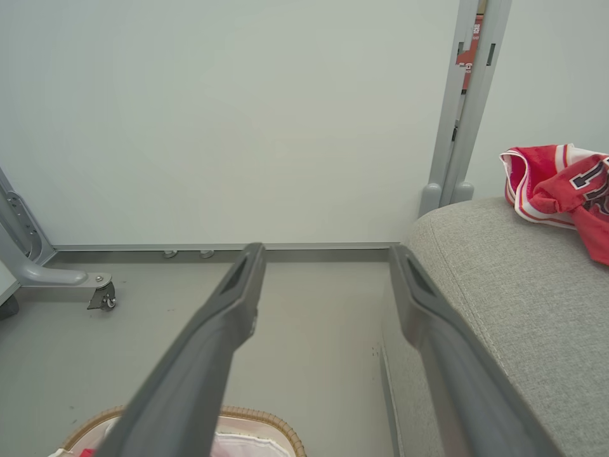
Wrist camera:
What's farther from the viewpoint: the surface at (x=40, y=77) or the surface at (x=453, y=365)? surface at (x=40, y=77)
am i right that the surface at (x=160, y=207) is further from camera than the surface at (x=108, y=77)
Write 1 for yes and 0 for no. 1
Please compute the straight-line distance between the surface at (x=453, y=365) and the surface at (x=160, y=207). Measure in cm. Digits only. 73.1
The surface at (x=456, y=54) closer than 100 centimeters to the lens? Write 1 for yes and 0 for no. 1
In this picture, how far from the camera is the surface at (x=8, y=378), in cm? Digits only. 57.2
Straight-line distance, the surface at (x=456, y=54) to the surface at (x=108, y=77), in cm? Digits only. 60.2
Let me know the depth of the surface at (x=252, y=75). Measure in cm. Digits only. 53.9
